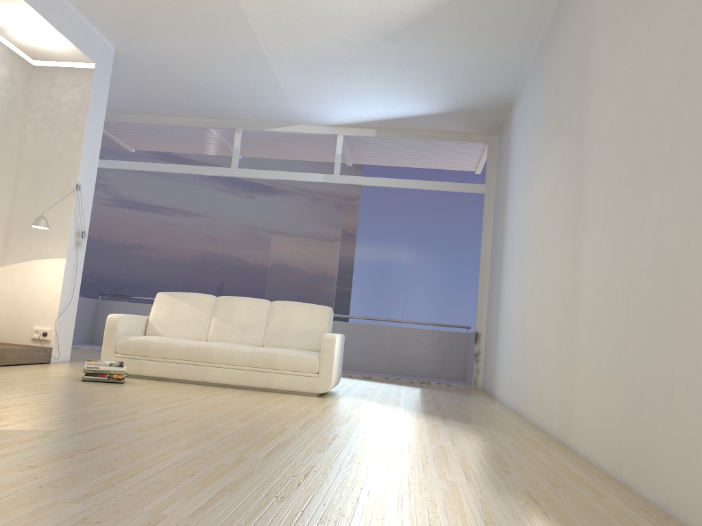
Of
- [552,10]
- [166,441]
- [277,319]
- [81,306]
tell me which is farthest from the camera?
[81,306]

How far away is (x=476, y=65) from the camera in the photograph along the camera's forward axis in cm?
657

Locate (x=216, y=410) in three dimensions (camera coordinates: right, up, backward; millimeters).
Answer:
(-882, -967, -3978)

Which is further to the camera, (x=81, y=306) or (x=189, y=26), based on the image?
(x=81, y=306)

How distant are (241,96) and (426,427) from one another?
5.53 meters

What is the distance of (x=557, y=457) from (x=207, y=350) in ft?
10.6

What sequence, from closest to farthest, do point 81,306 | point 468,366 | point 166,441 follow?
1. point 166,441
2. point 468,366
3. point 81,306

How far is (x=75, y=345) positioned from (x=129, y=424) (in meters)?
6.74

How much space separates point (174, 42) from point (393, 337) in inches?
184

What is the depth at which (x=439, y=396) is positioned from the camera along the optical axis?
21.8 ft

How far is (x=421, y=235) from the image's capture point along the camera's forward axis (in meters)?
8.65

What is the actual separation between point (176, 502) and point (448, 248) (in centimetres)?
703

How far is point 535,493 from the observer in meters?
2.47

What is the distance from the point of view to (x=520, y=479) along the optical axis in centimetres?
271

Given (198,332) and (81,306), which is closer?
(198,332)

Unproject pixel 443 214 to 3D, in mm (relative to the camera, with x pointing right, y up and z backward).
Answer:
(1323, 698, -8661)

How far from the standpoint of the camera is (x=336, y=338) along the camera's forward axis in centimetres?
543

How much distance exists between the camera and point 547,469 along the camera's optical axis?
3009 mm

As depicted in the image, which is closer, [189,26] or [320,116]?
[189,26]

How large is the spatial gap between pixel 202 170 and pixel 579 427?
22.8ft

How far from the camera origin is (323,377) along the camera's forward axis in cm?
538

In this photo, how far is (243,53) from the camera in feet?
22.3

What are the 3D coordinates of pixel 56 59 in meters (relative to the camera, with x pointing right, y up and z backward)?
(-3.19, 2.21, -6.58)
